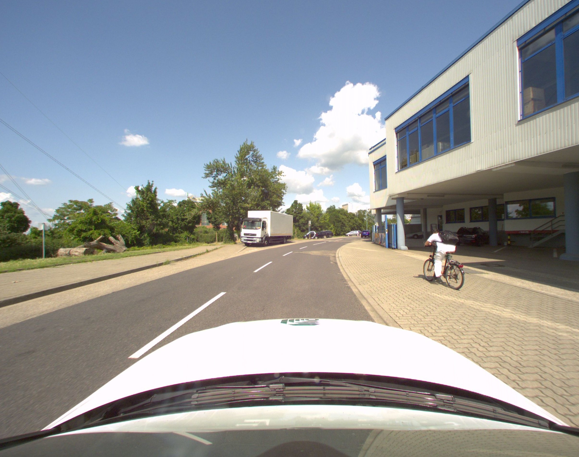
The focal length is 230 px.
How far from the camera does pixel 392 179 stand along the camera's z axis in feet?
59.2

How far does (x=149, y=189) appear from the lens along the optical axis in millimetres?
32444

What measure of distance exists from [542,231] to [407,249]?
403 inches

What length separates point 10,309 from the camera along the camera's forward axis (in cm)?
482

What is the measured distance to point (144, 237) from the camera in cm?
3262

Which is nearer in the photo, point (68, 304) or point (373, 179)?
point (68, 304)

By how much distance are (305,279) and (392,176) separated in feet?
46.4

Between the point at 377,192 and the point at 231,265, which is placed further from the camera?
the point at 377,192

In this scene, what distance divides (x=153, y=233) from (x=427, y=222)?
37553mm

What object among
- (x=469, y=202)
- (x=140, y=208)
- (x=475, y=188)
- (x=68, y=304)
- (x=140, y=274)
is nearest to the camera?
(x=68, y=304)

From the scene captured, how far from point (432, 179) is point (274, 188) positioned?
725 inches

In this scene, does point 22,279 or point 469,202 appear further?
point 469,202

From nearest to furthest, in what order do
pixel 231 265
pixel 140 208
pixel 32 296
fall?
pixel 32 296, pixel 231 265, pixel 140 208

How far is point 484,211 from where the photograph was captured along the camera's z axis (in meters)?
27.0

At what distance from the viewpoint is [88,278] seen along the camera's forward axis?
23.7 feet

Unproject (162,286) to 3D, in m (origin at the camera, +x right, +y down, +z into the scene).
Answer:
(-3.52, 1.59, 6.61)

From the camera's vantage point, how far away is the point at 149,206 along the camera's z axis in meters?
32.8

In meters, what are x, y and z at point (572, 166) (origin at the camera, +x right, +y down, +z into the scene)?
(12.98, -2.79, 10.32)

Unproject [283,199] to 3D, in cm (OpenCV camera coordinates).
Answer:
(-71, -379, 3100)

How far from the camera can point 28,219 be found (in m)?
36.9

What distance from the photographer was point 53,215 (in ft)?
152

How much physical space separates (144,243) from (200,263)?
26305 mm

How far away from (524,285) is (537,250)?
1422cm
